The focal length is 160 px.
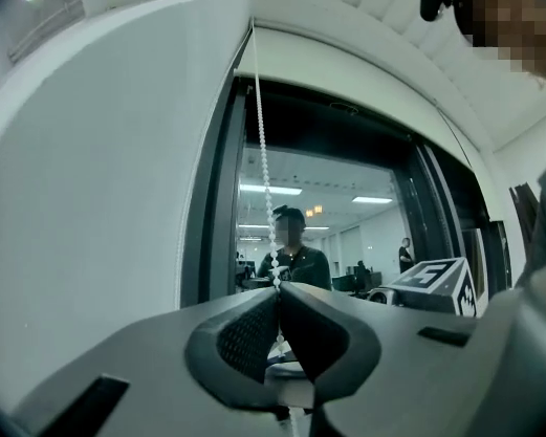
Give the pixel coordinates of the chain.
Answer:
(263,152)

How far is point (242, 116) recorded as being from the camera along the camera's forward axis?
0.362 metres

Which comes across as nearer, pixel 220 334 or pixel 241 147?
pixel 220 334

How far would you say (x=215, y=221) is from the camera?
10.93 inches

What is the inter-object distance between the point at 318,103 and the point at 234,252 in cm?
54.7

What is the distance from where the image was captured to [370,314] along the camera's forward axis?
0.059 m

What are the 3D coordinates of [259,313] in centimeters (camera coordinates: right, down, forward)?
(-0.8, 5.4, 8.2)

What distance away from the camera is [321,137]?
1.830 feet

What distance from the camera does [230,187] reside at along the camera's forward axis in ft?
0.990

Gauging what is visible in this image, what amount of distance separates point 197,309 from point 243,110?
45.4 centimetres

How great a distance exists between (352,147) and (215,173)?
58.6cm

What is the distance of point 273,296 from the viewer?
97 millimetres

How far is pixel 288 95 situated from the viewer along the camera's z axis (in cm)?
44.0

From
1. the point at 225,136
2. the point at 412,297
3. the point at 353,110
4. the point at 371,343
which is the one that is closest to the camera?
the point at 371,343

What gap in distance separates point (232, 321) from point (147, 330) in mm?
36

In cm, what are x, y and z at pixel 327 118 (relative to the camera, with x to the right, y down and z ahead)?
(20.2, -36.8, 50.4)

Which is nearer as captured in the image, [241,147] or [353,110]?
[241,147]

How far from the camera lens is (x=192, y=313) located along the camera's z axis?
6.4 centimetres
